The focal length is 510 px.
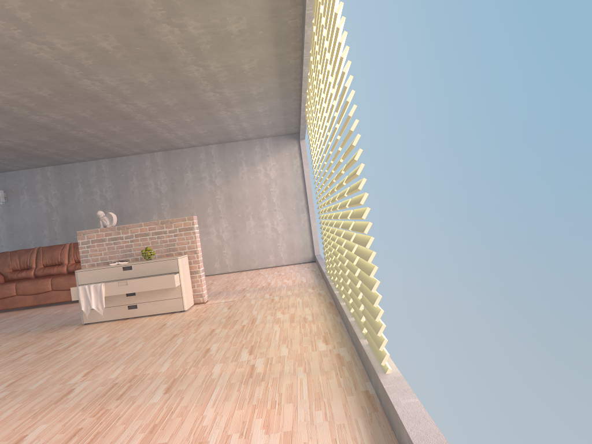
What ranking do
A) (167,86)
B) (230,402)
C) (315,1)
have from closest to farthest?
(230,402) → (315,1) → (167,86)

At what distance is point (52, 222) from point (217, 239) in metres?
3.16

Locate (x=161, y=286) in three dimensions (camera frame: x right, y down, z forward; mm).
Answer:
(-1438, 687, 5460)

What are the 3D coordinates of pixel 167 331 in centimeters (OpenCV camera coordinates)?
(-117, 99, 466)

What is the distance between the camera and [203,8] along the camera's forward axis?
374cm

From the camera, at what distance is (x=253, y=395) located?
2598 mm

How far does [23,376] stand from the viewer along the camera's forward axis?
367 cm

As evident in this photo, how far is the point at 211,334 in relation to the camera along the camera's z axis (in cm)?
427

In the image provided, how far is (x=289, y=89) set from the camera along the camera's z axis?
20.9 feet

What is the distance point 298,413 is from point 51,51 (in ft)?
11.6

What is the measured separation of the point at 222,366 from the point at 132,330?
202cm

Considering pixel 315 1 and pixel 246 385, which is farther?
pixel 315 1

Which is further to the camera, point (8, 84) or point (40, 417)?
point (8, 84)

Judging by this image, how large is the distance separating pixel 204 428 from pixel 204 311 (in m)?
3.31

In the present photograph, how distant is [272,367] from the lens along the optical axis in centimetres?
306

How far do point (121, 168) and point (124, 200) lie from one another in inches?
24.0

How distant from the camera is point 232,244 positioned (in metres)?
9.78

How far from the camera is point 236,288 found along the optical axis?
23.8 ft

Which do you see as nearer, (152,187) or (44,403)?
(44,403)

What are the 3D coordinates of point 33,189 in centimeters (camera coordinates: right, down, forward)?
(-500, -61, 977)

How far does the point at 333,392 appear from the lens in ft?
8.16

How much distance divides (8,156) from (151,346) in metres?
5.84

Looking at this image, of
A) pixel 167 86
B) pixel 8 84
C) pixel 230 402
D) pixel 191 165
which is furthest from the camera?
pixel 191 165
